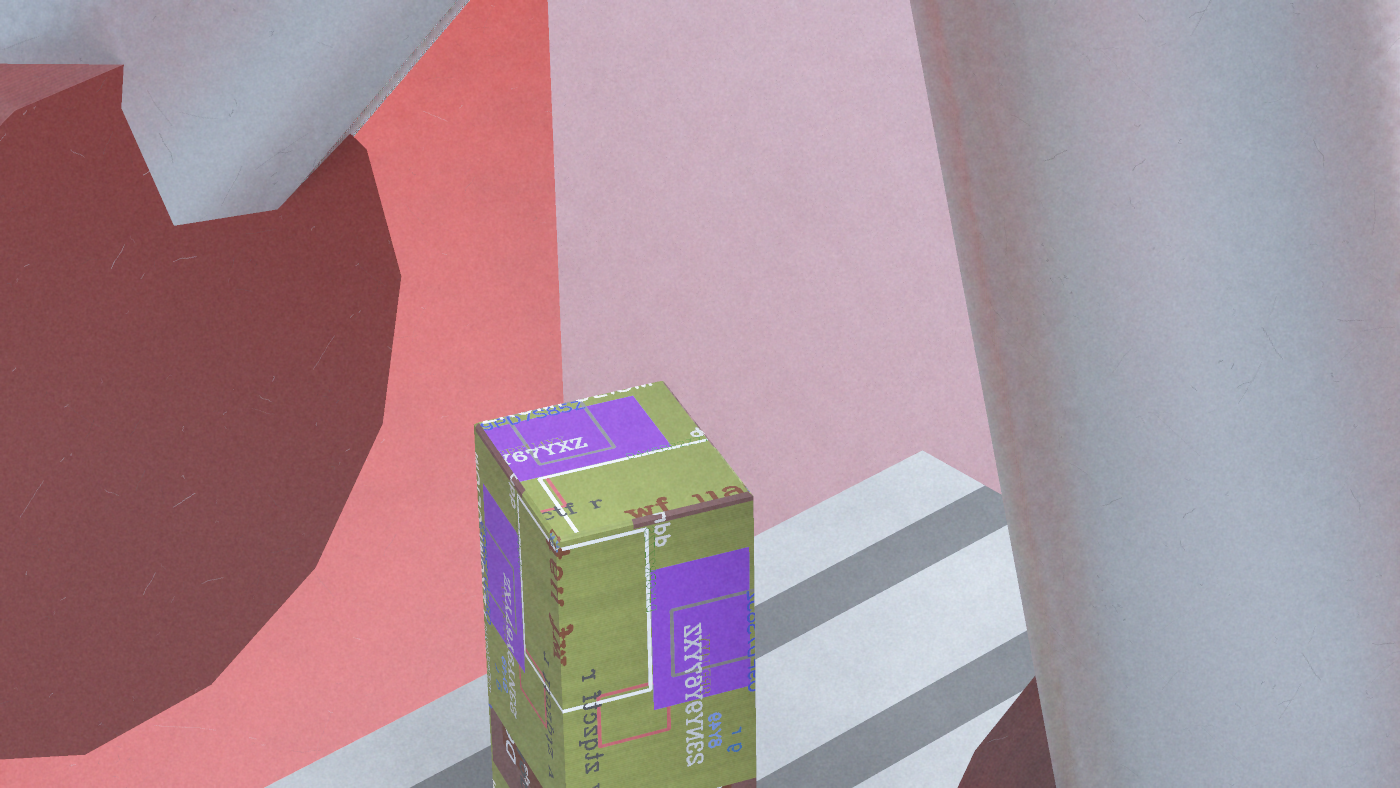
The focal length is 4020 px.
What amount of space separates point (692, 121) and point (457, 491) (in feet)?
1.217

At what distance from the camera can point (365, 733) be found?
240.9cm

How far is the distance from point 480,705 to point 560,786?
0.792ft

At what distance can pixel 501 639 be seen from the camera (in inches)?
32.19

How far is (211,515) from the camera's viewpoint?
542 mm

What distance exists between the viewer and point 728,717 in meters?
0.804

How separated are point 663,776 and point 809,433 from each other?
5.271 feet

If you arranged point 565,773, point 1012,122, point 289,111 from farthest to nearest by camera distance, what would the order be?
point 565,773, point 1012,122, point 289,111

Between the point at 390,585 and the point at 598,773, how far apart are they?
1755 millimetres

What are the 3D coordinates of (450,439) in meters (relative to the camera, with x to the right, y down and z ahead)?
(-0.167, 0.030, 2.689)

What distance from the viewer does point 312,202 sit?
53.4cm

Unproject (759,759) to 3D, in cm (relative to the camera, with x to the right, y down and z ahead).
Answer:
(1.5, 9.2, 101.8)

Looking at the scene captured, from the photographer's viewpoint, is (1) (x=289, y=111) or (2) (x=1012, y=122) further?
(2) (x=1012, y=122)

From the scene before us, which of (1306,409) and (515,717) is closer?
(1306,409)

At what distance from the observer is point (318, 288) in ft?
1.776

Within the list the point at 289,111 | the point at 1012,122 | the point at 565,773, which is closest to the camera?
the point at 289,111

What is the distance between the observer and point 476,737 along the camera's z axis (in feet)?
3.371

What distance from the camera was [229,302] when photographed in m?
0.530

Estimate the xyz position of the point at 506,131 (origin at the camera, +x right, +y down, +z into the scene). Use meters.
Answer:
(-0.147, -0.200, 3.062)

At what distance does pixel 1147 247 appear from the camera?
571 millimetres

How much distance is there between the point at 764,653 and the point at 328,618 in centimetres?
147.9

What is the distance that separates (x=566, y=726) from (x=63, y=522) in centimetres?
27.7
